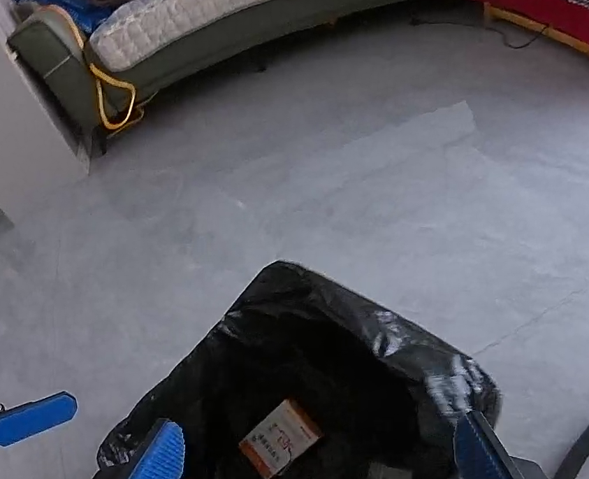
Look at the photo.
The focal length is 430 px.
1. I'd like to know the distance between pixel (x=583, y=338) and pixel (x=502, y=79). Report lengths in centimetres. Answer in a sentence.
The distance separating pixel (x=583, y=338) and pixel (x=502, y=79) is roughly 89.4 cm.
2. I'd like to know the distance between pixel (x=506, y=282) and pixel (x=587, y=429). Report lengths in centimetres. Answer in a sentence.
The distance separating pixel (x=506, y=282) and pixel (x=587, y=429) is roughly 29.4 cm.
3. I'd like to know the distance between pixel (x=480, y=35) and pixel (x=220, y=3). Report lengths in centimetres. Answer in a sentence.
The distance separating pixel (x=480, y=35) and pixel (x=220, y=3) is roughly 93.8 cm.
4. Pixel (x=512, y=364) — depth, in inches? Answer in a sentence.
The estimated depth of pixel (x=512, y=364) from the camera is 22.7 in.
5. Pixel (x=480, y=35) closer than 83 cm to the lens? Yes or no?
no
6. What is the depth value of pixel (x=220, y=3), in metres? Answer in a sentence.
The camera is separated from pixel (x=220, y=3) by 1.238 m.
